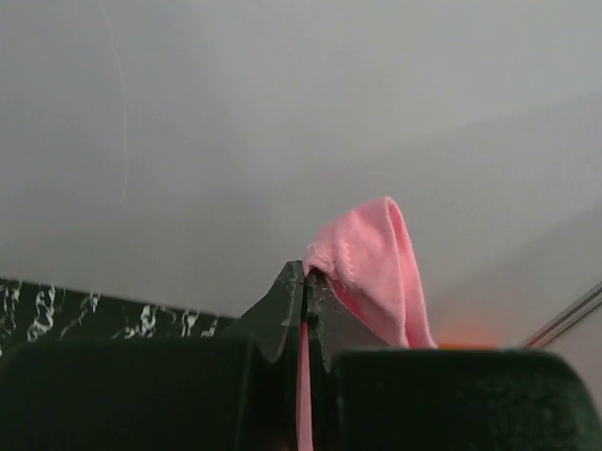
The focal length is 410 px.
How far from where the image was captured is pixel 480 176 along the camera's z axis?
0.625 metres

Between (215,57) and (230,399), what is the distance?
1.607 ft

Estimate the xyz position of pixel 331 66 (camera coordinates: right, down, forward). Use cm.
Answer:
(3.7, -19.2, 48.8)

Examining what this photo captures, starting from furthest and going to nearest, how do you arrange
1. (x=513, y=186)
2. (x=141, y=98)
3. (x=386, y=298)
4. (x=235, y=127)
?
1. (x=513, y=186)
2. (x=235, y=127)
3. (x=141, y=98)
4. (x=386, y=298)

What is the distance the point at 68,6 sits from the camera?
0.423 metres

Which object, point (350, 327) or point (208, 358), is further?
point (350, 327)

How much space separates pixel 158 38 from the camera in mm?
450

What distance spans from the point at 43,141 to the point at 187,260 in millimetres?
273

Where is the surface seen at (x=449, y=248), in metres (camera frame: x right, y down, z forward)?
(0.270, 0.043, 0.731)

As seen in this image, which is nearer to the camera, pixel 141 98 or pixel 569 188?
pixel 141 98

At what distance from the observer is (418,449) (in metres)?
0.030

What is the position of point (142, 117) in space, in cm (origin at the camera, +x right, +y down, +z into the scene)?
(-19.7, -13.5, 51.0)

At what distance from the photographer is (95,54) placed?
0.456 meters

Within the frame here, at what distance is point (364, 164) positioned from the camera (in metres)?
0.588

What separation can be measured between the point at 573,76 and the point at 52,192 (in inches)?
28.52

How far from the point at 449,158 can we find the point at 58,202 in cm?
57.1

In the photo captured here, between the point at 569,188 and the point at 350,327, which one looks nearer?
the point at 350,327

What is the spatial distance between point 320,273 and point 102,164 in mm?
508

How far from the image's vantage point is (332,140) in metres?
0.558

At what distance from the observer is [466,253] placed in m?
0.744

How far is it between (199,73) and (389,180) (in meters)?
0.306

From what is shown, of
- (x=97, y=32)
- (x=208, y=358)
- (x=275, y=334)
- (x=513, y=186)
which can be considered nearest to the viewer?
(x=208, y=358)

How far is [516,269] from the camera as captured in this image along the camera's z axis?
793 mm
